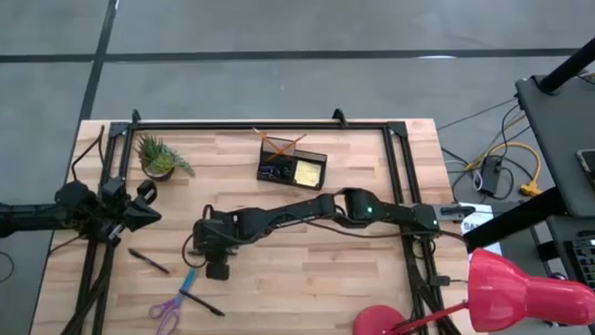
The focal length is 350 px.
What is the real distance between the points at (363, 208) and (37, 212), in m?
0.77
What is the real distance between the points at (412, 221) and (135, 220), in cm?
66.7
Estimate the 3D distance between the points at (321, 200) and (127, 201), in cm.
44.7
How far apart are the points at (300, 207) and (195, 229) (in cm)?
26.1
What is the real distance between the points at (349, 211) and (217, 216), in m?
0.37
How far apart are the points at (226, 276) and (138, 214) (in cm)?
28.5
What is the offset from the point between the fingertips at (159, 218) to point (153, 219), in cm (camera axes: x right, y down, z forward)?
-1.5, 0.2, -0.2
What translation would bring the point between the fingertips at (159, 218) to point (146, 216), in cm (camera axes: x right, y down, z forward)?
-2.9, -0.3, -0.4
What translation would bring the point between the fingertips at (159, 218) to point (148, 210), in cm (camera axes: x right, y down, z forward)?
-2.8, -1.6, 1.1
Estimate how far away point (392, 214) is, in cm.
82.4
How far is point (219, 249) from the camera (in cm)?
92.0
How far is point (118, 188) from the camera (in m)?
0.78
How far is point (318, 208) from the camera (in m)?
0.75
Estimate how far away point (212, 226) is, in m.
0.82
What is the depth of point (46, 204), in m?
0.86
